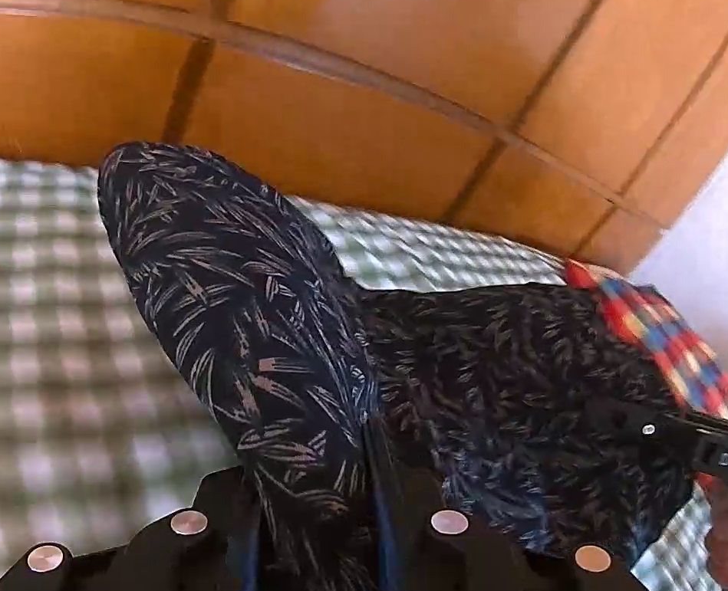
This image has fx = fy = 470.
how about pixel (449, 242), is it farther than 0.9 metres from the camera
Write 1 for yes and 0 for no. 0
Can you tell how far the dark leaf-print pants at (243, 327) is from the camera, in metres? 0.111 metres
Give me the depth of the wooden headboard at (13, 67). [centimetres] 29.1 centimetres
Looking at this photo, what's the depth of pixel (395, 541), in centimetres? 7.5 centimetres
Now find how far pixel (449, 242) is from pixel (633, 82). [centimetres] 43.5 centimetres
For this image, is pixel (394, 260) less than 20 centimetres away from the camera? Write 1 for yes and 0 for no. 0
